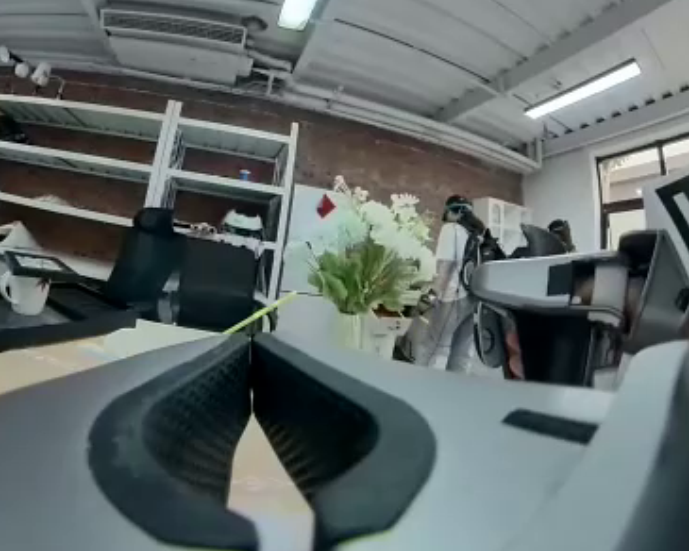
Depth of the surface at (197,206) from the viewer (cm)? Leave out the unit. 224.4
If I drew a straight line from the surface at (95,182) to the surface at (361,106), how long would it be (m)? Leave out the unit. 2.720
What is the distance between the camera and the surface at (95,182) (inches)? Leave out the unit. 70.1
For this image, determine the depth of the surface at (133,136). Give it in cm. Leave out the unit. 189.0
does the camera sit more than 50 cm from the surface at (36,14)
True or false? True
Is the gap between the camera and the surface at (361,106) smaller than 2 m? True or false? False
